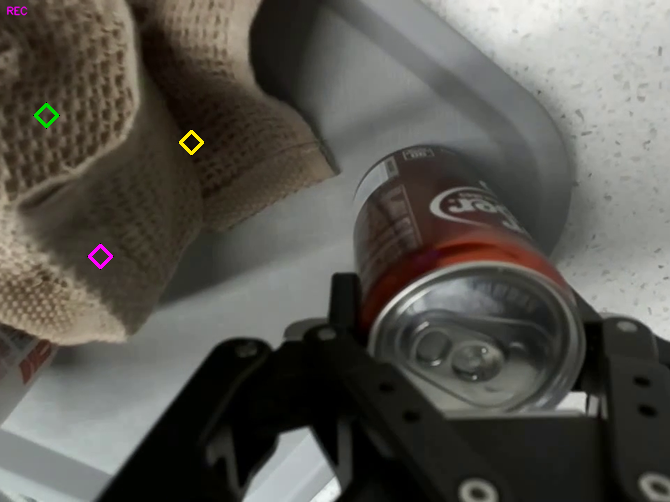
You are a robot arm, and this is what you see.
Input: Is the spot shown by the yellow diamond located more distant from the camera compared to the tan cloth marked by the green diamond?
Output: Yes.
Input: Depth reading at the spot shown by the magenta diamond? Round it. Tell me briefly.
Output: 0.14 m or so.
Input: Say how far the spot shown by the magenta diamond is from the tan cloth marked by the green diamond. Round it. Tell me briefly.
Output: 0.06 m or so.
